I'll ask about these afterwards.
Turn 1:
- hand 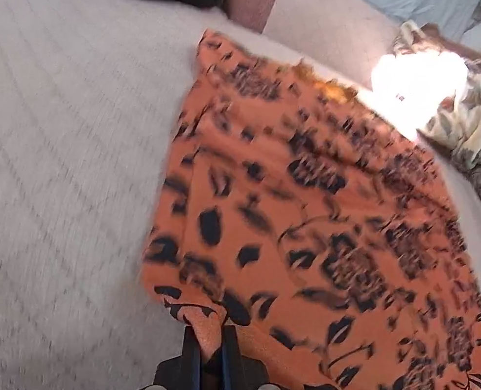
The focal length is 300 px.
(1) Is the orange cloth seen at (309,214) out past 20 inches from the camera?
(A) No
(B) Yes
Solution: (A) No
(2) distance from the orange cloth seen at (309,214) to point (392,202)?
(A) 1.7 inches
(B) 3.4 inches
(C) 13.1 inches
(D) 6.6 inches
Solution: (D) 6.6 inches
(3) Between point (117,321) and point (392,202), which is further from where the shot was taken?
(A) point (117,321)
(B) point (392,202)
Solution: (B) point (392,202)
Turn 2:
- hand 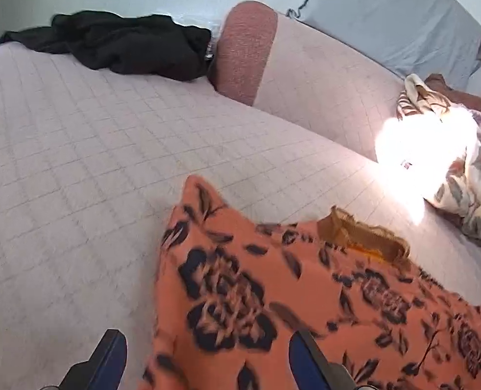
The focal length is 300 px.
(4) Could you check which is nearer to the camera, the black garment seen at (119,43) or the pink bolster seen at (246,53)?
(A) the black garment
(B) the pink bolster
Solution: (A) the black garment
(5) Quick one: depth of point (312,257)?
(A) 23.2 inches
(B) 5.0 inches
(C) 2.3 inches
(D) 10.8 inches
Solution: (D) 10.8 inches
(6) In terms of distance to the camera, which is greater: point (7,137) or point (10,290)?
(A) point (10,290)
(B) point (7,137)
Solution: (B) point (7,137)
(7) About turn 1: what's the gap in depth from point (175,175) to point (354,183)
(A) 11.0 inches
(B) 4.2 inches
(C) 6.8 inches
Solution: (B) 4.2 inches
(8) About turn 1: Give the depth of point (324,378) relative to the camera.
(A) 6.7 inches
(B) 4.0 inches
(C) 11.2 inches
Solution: (A) 6.7 inches
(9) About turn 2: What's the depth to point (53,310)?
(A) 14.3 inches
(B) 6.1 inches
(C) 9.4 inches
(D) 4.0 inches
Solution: (B) 6.1 inches
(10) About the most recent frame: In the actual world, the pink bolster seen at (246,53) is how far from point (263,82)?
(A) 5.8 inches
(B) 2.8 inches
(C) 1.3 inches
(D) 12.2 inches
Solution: (B) 2.8 inches
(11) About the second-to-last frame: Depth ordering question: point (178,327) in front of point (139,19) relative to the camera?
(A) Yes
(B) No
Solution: (A) Yes
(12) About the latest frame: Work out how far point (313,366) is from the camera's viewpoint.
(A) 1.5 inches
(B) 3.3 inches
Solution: (B) 3.3 inches
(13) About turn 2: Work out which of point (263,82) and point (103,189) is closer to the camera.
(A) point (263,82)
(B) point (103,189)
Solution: (B) point (103,189)
